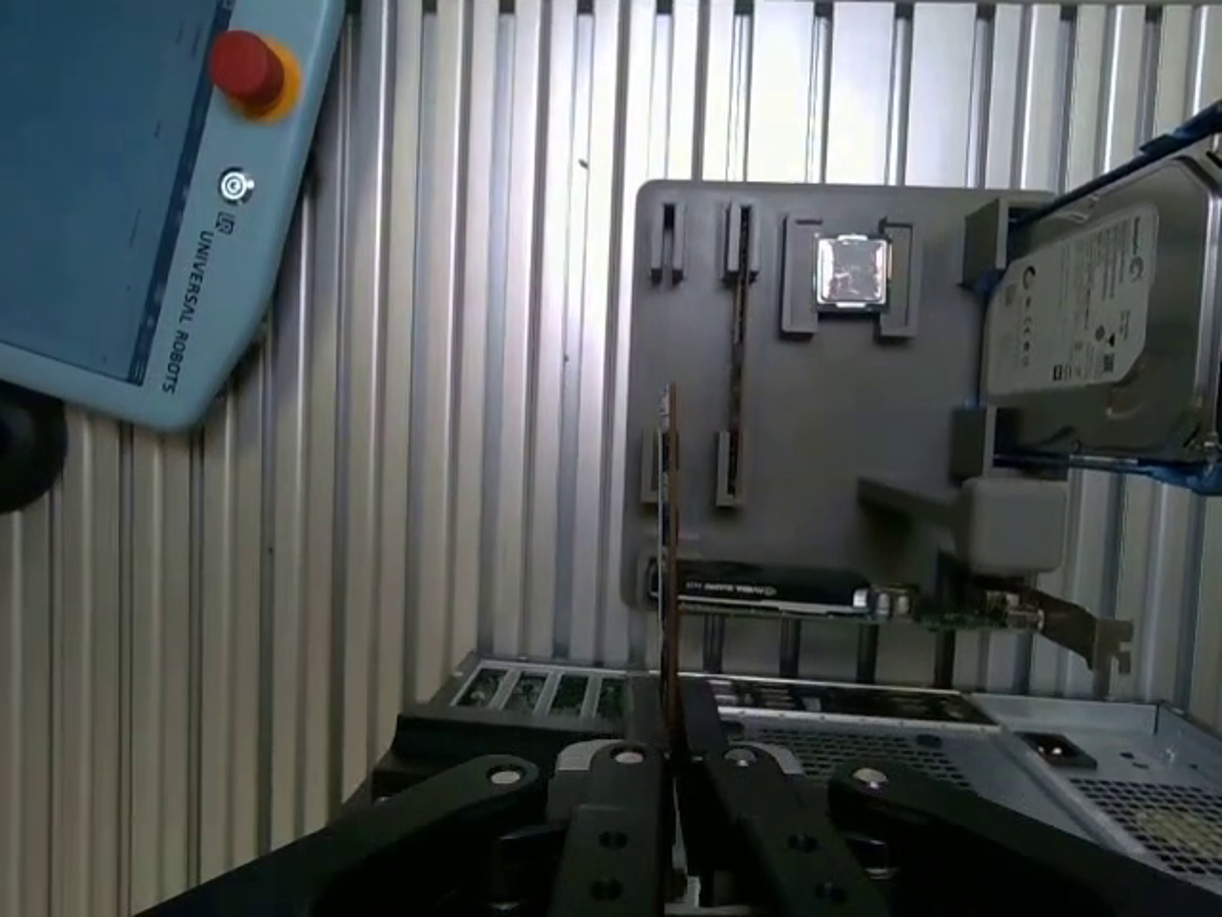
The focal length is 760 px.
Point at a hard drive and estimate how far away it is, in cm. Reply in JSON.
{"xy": [1098, 316], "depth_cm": 27.3}
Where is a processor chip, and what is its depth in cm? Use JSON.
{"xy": [850, 270], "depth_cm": 35.7}
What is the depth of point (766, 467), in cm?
37.5
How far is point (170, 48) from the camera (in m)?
0.353
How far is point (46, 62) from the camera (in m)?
0.363
